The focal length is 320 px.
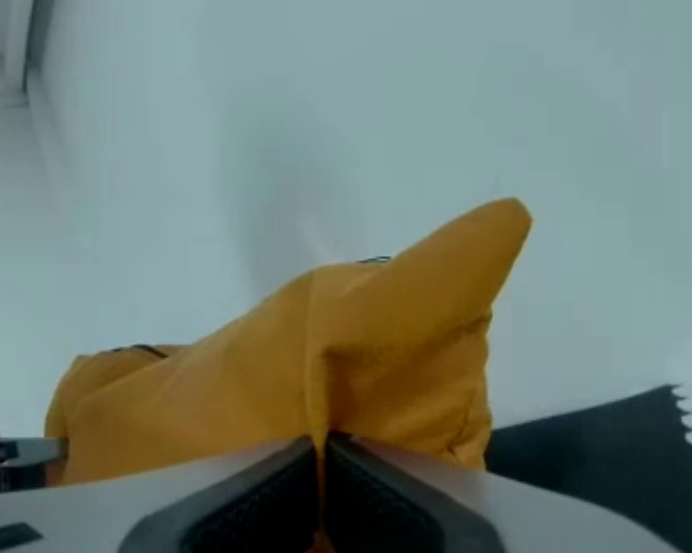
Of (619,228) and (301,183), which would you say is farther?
(301,183)

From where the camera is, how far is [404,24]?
1.064 ft

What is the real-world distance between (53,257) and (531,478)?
1648 mm

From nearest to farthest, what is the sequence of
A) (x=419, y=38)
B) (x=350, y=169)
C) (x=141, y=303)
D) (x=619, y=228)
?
(x=619, y=228), (x=419, y=38), (x=350, y=169), (x=141, y=303)

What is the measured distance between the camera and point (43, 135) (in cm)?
108.0

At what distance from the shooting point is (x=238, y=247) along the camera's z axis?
0.613m

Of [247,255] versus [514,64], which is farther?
[247,255]

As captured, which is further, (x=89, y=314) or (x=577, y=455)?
(x=89, y=314)

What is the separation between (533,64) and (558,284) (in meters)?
0.247

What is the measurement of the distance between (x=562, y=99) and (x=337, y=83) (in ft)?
0.917

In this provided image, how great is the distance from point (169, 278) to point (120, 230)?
30.4 cm

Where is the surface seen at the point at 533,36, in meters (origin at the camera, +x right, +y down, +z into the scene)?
(0.201, -0.252, 0.264)

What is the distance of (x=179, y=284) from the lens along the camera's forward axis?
78.5cm

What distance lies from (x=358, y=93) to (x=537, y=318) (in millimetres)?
368

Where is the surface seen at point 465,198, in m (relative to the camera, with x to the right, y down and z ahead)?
(0.145, -0.093, 0.367)

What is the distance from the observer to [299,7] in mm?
378

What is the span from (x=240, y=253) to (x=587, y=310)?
0.582 metres

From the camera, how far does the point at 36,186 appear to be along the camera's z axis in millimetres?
1048

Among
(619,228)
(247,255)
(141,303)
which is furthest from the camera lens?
(141,303)

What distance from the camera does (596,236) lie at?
0.984 ft

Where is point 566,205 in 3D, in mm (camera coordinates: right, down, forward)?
(242, -78, 308)

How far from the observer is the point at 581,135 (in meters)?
0.276

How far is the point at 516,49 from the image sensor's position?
0.278 metres
